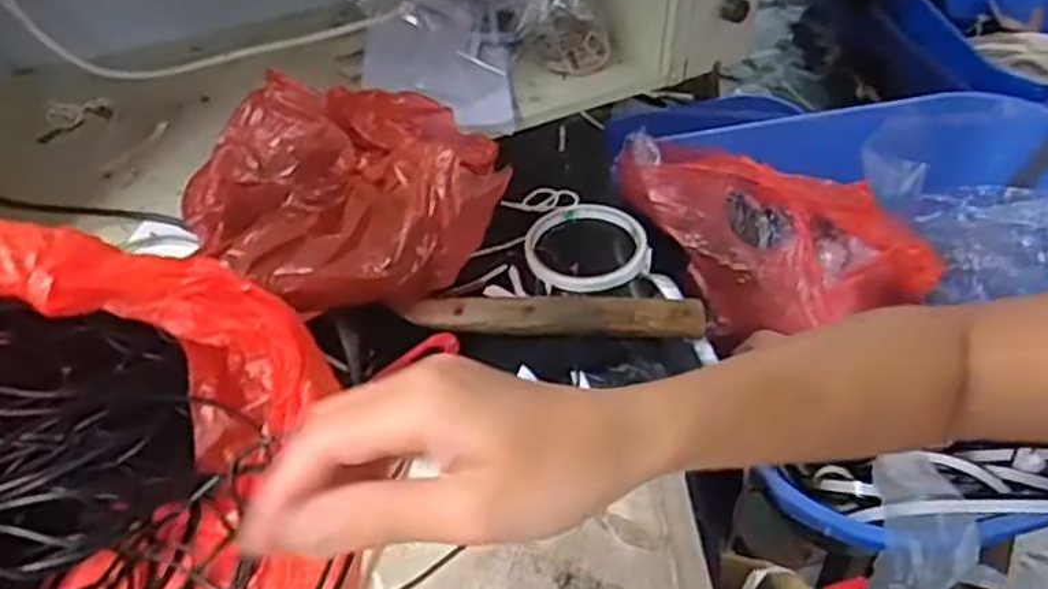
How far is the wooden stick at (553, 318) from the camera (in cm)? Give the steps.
Edges: (399, 312), (705, 320)
Physical size: about 19.4 cm
Apparent size = sqrt((705 - 399)^2 + (320 - 312)^2) = 306 px
Focal length: about 810 px
Depth = focal length * physical size / apparent size = 810 * 19.4 / 306 = 51.4 cm
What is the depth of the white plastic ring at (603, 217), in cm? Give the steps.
Edges: (524, 248), (651, 248)
Physical size: about 9.2 cm
Apparent size = 651 - 524 = 127 px
Depth = focal length * physical size / apparent size = 810 * 9.2 / 127 = 58.7 cm
